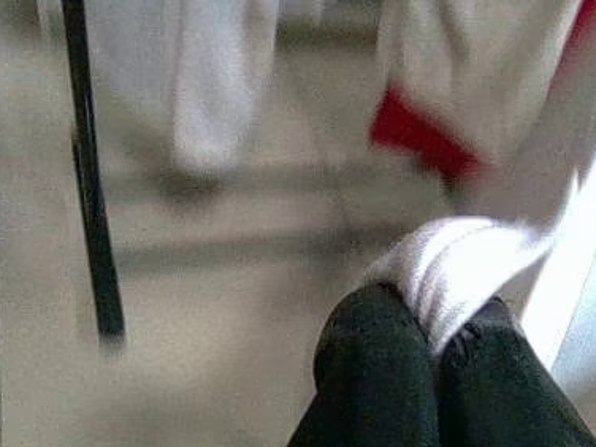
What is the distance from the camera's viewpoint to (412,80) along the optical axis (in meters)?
0.860

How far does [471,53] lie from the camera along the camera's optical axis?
0.800 m

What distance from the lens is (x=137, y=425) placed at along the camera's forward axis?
2.759ft

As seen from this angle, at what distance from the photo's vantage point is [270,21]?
1.986 feet

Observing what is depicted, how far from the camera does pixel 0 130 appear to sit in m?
1.066

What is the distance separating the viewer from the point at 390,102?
0.960 m

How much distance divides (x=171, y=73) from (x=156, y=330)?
0.381m

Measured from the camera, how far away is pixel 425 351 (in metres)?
0.070

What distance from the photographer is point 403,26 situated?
81.3 cm

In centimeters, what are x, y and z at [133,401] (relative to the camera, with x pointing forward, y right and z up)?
(85.5, -21.2, -23.4)

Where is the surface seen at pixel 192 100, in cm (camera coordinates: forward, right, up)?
(69.7, -10.7, 12.7)

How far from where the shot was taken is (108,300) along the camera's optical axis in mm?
911

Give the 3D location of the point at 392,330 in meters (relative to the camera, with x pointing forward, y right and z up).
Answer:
(0.071, 0.011, -0.012)
